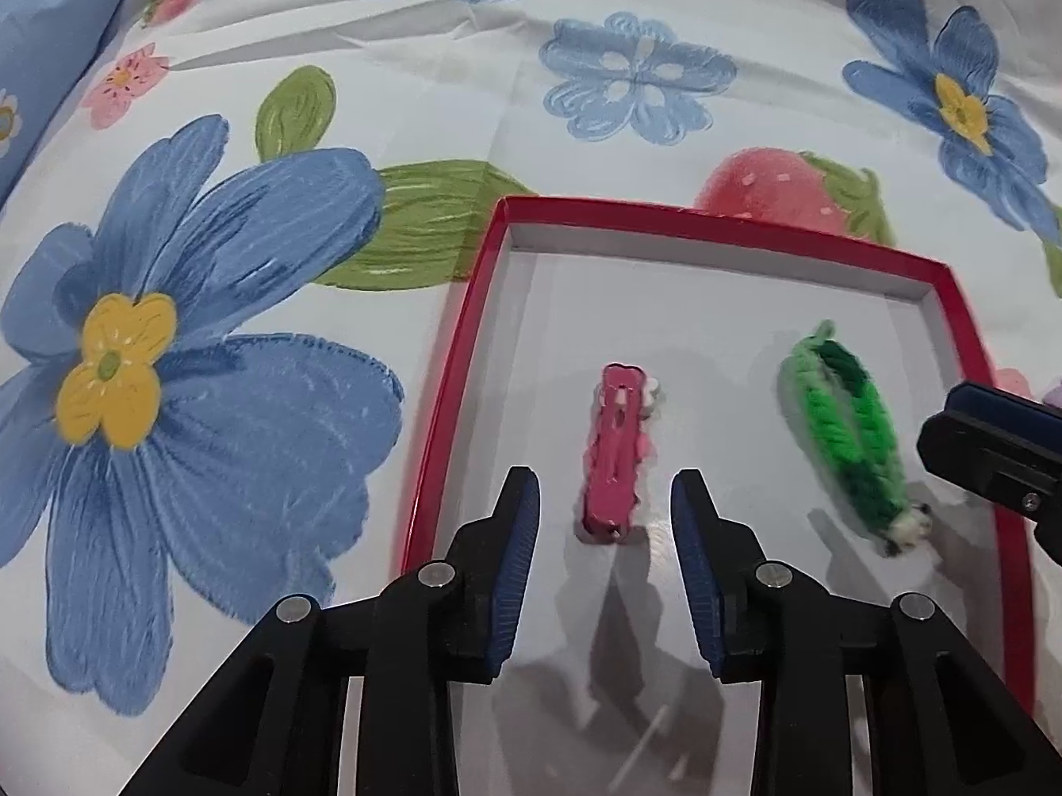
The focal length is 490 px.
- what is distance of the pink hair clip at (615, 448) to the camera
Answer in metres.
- 0.15 m
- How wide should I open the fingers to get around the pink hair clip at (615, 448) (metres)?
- 0.02 m
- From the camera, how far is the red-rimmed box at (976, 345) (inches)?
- 7 in
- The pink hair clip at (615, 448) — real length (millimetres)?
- 60 mm
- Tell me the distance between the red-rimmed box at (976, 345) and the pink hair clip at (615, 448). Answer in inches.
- 7 in
